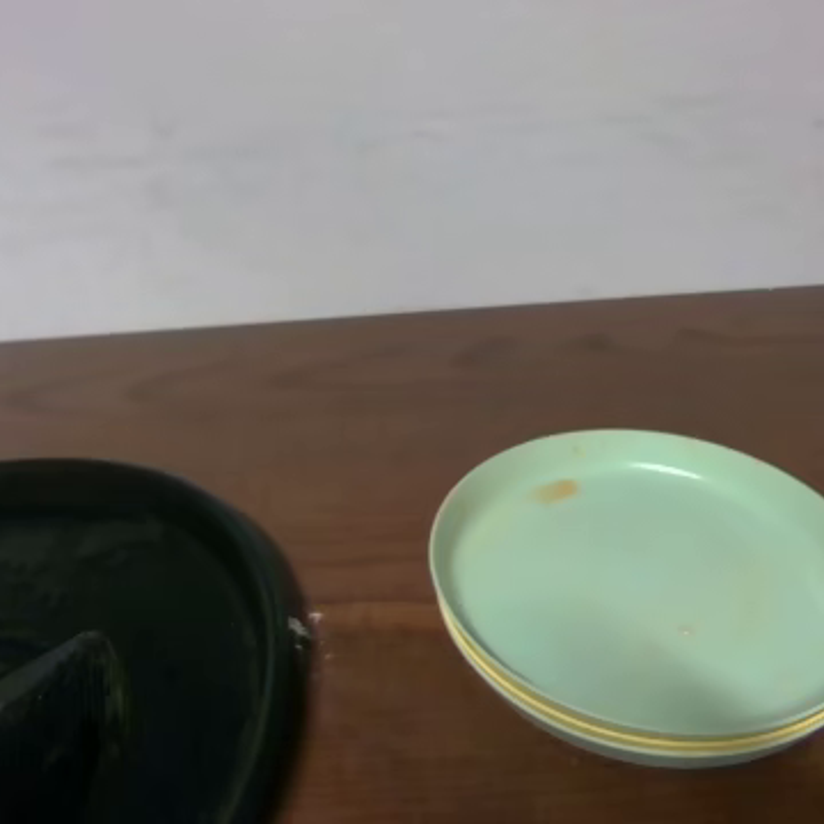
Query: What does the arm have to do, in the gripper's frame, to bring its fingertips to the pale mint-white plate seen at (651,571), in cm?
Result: Right by 8.1 cm, then down by 13.5 cm, then forward by 20.4 cm.
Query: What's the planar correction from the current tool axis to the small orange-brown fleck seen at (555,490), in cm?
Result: Right by 4.2 cm, then down by 12.5 cm.
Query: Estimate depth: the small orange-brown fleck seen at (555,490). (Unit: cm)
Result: 38.0 cm.
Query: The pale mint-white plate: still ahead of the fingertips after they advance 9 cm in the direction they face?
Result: Yes.
